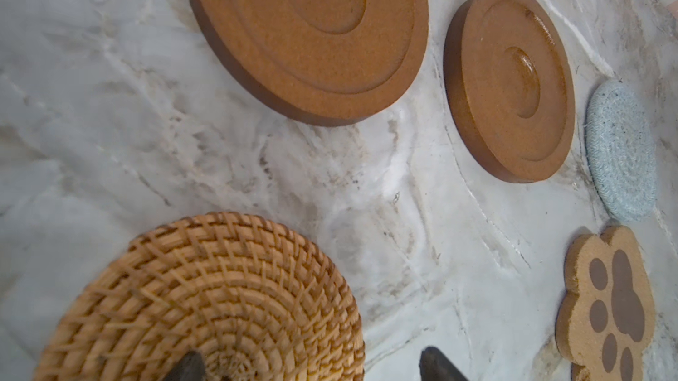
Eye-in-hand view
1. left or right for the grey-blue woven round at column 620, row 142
Confirmed: right.
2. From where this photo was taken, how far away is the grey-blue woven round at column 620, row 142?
Close to 236 millimetres.
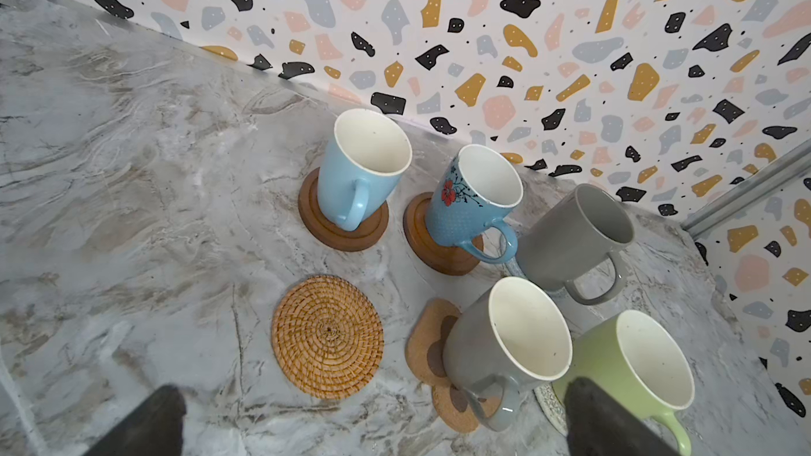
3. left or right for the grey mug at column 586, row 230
Confirmed: right.
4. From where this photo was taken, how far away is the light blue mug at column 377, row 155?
Close to 418 millimetres.
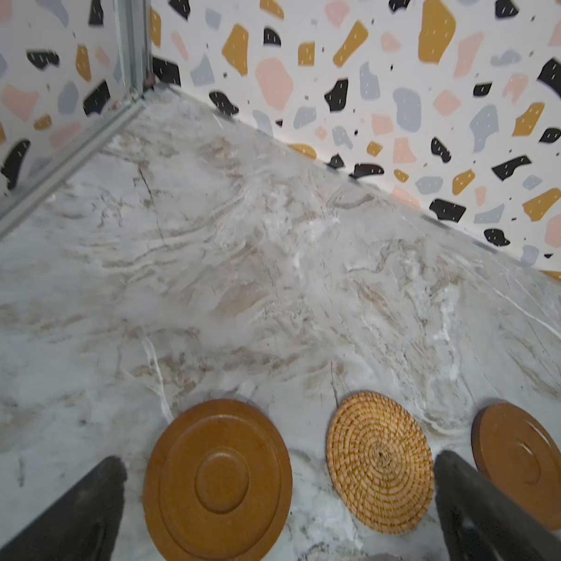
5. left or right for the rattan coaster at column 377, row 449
Confirmed: right.
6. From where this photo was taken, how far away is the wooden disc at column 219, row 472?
Close to 241 millimetres.
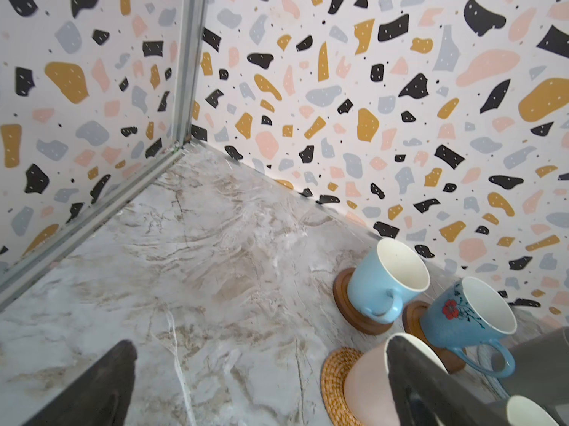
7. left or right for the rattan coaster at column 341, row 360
Confirmed: right.
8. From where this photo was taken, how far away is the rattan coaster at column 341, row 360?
Close to 355 millimetres.
